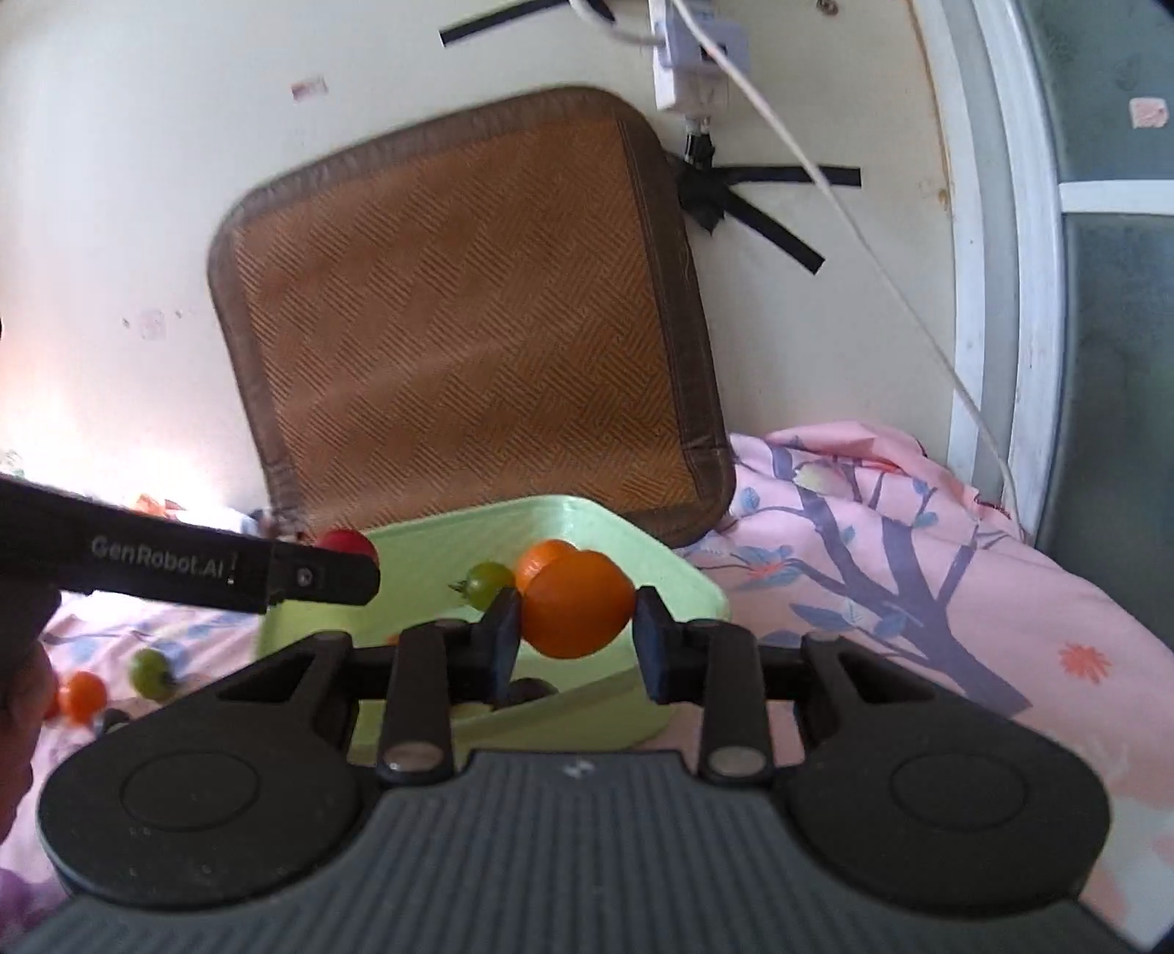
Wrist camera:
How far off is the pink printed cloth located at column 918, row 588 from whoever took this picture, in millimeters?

approx. 255 millimeters

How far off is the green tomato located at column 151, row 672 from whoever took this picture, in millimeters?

approx. 206 millimeters

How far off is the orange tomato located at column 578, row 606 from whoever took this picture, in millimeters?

approx. 132 millimeters

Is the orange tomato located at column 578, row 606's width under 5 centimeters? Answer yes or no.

yes

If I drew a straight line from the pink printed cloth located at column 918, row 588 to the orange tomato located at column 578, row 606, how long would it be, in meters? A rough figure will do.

approx. 0.23 meters

